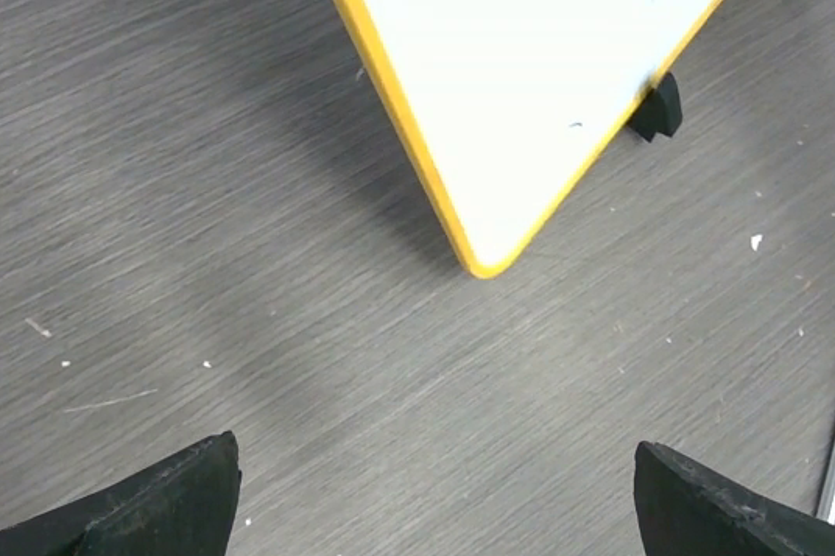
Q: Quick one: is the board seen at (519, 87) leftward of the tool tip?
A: No
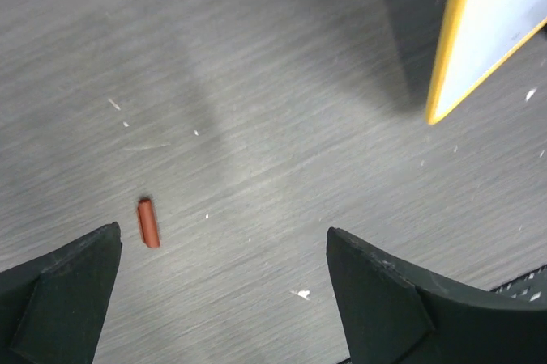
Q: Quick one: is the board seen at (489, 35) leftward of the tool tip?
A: No
